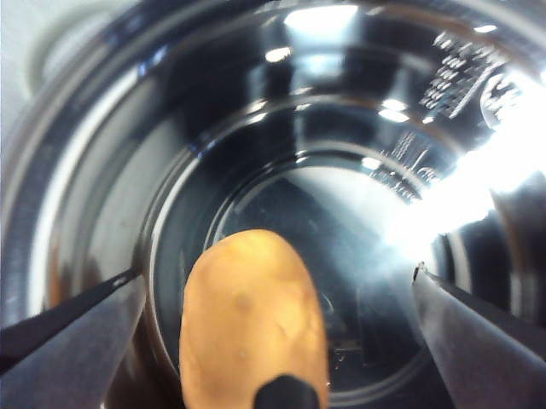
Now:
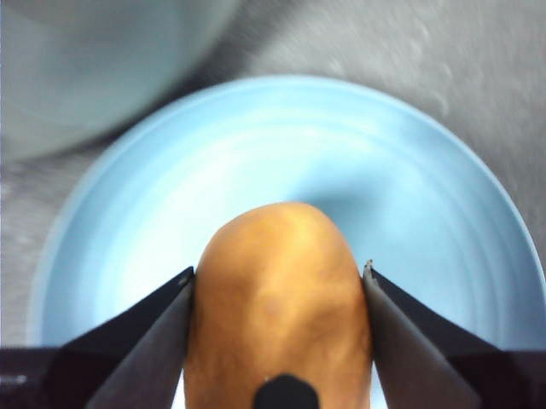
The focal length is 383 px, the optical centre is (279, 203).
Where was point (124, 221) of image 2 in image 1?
out of view
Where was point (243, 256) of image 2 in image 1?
moved
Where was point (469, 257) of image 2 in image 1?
out of view
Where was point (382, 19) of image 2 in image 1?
out of view
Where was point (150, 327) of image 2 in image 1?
on the gripper
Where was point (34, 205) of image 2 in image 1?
out of view
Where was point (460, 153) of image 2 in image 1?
out of view
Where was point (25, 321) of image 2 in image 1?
out of view
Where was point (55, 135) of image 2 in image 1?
out of view
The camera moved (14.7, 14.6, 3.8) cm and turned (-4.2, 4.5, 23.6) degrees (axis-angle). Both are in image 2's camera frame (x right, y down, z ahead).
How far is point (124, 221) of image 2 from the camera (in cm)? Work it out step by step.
Match in image 1: out of view, so can't triangulate
Depth by eye ≈ 18.2 cm
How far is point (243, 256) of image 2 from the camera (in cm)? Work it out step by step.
Match in image 1: it moved, so can't triangulate
Depth by eye ≈ 10.2 cm
